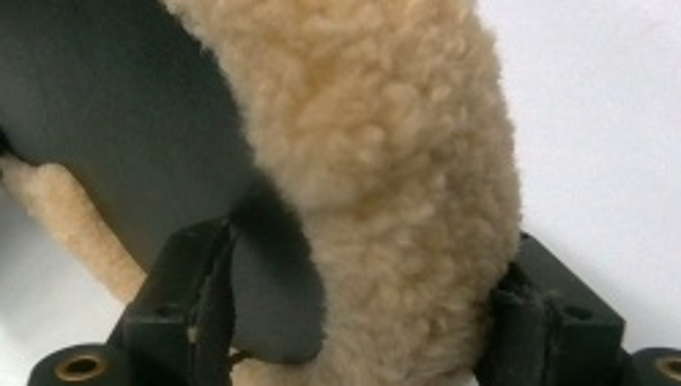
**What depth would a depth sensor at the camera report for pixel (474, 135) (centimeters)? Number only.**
7.7

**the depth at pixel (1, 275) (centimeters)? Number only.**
17.9

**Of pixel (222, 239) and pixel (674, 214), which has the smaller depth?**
pixel (222, 239)

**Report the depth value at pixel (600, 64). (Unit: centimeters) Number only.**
22.3

